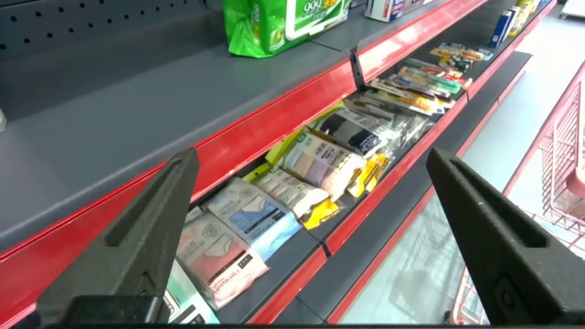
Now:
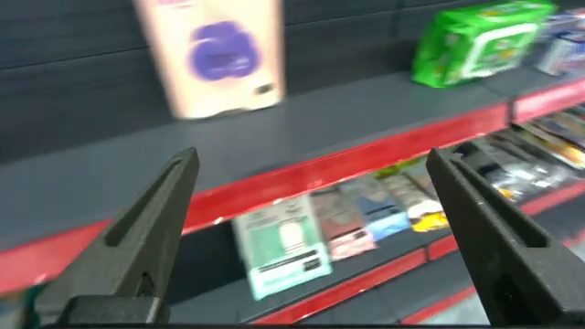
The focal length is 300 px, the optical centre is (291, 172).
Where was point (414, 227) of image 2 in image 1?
[306, 225]
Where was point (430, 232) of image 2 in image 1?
[324, 224]
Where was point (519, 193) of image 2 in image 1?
[391, 153]
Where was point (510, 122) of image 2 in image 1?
[362, 83]
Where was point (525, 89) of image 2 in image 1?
[364, 38]
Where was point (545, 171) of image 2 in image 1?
[406, 124]
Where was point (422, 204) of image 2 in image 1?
[307, 196]
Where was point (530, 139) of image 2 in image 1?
[386, 97]
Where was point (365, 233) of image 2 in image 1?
[251, 256]
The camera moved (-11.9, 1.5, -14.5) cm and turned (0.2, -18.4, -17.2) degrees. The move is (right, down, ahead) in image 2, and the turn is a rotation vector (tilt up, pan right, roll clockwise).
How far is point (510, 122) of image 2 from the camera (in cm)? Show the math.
In image 1: (362, 83)
Lens distortion: small
Corrected for the turn = (362, 83) rotated by (-0.2, 18.4, 17.2) degrees = (504, 115)
Shift in y = 115 - 122 = -7 px, too small to triangulate
Depth by eye: about 47.9 cm
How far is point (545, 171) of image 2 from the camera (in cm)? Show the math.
In image 1: (406, 124)
Lens distortion: small
Corrected for the turn = (406, 124) rotated by (-0.2, 18.4, 17.2) degrees = (548, 175)
Shift in y = 175 - 171 = 4 px, too small to triangulate
Depth by eye: about 88.4 cm
